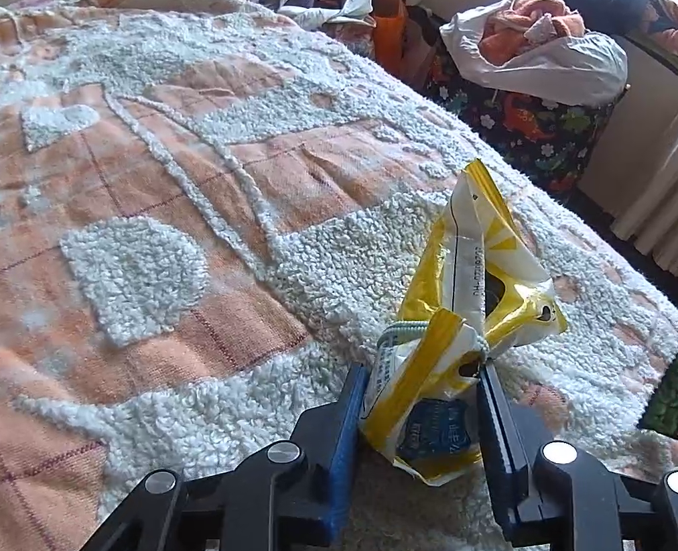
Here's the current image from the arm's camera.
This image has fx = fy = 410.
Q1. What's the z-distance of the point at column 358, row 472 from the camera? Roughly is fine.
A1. approximately 10 centimeters

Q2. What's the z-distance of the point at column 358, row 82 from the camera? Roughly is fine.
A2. approximately 28 centimeters

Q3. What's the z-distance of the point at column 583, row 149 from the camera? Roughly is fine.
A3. approximately 89 centimeters

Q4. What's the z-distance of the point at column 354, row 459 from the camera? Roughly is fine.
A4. approximately 9 centimeters

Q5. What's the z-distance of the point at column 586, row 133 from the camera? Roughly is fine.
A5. approximately 84 centimeters

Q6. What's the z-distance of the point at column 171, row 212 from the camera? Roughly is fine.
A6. approximately 15 centimeters

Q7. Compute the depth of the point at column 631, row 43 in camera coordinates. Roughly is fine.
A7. approximately 88 centimeters

